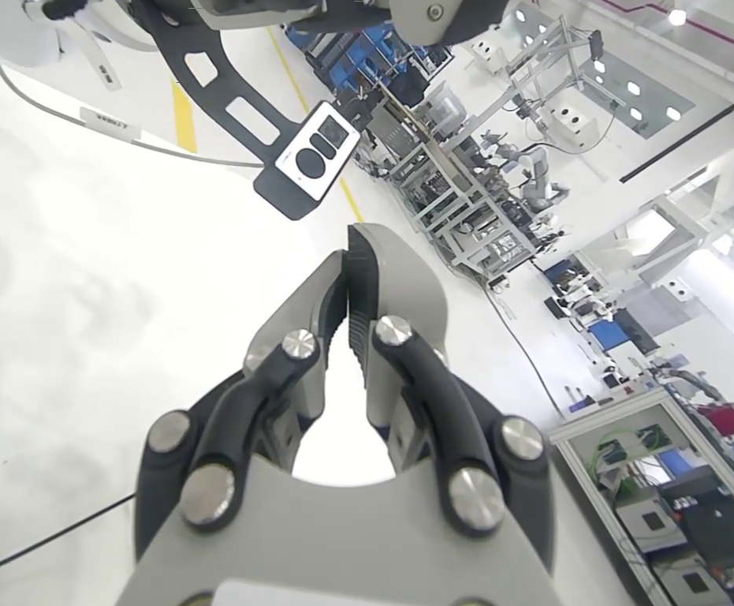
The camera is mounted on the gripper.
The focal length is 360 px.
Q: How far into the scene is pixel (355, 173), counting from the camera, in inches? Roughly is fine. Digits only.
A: 136
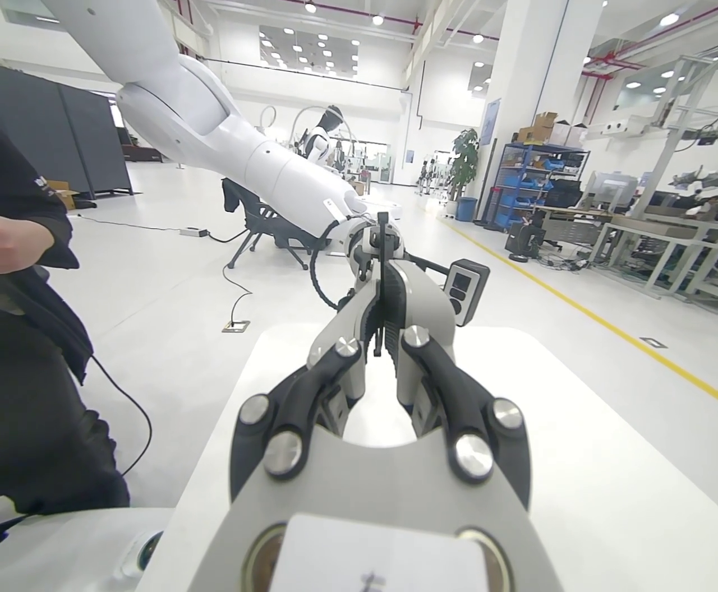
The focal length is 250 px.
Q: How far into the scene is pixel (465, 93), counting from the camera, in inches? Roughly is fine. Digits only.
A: 245
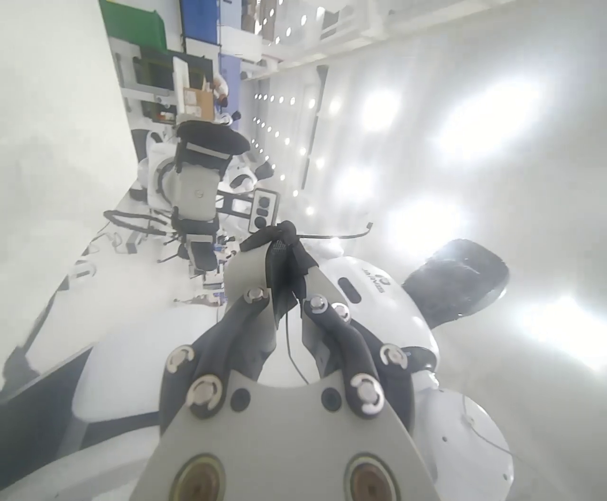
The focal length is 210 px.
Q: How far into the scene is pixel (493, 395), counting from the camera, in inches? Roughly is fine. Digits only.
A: 87
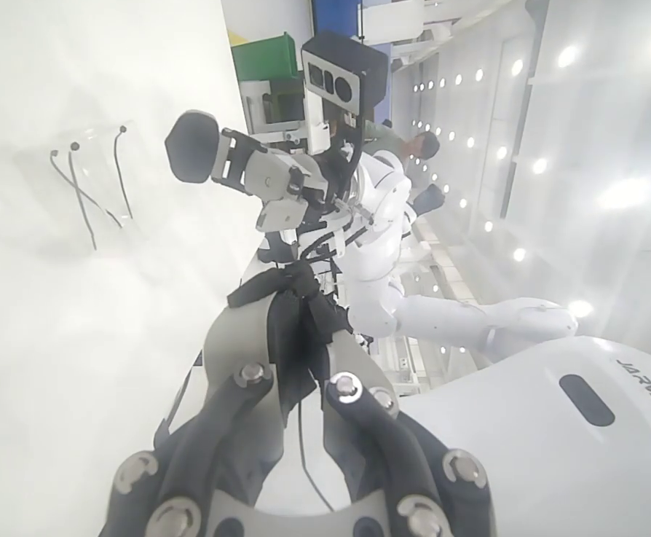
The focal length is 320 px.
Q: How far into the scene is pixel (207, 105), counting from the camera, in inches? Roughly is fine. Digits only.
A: 22
